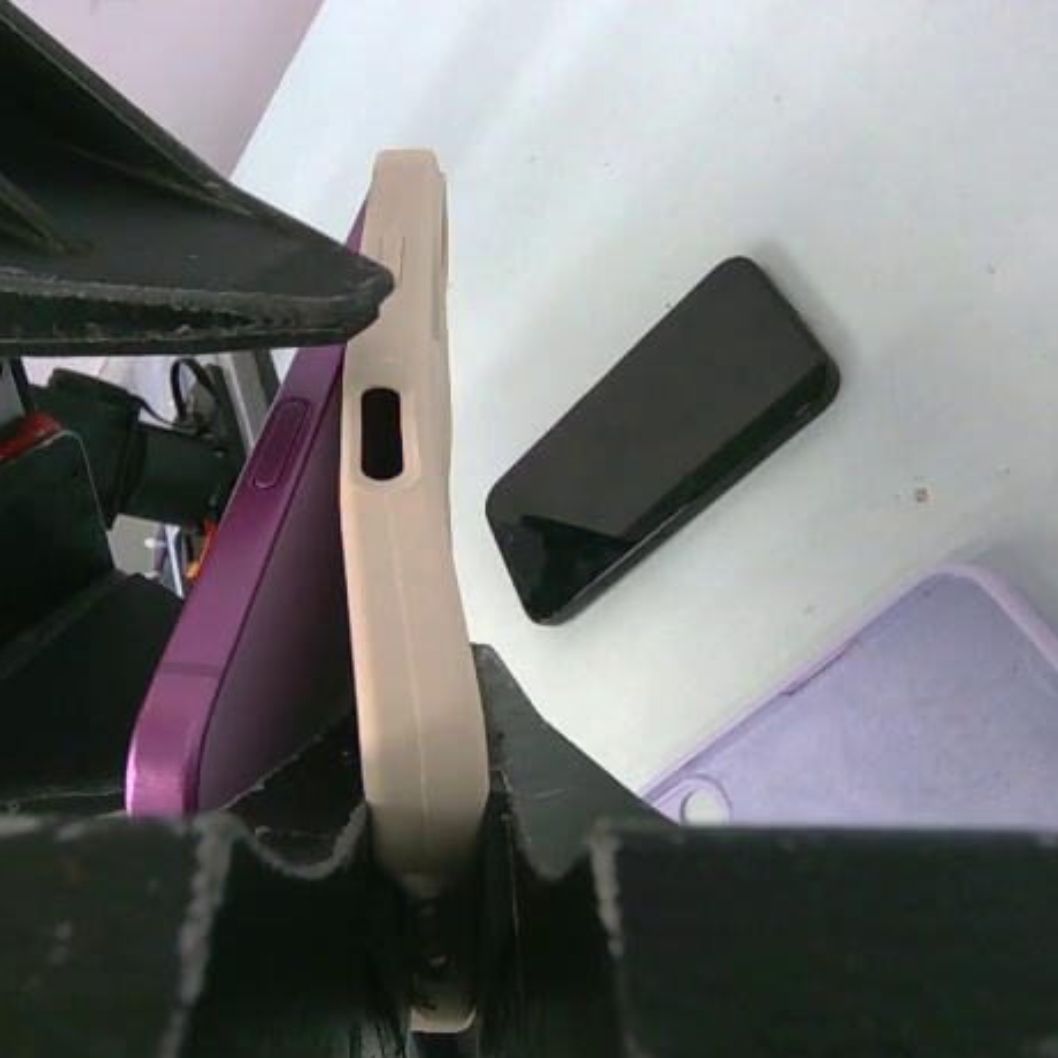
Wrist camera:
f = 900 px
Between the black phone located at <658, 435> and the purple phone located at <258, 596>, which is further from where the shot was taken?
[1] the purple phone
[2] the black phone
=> [2]
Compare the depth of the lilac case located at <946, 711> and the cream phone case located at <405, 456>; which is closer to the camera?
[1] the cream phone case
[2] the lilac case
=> [1]
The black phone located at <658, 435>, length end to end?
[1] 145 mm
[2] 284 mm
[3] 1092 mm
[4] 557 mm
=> [1]
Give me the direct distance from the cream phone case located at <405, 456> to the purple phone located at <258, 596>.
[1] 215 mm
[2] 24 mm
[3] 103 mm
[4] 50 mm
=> [2]
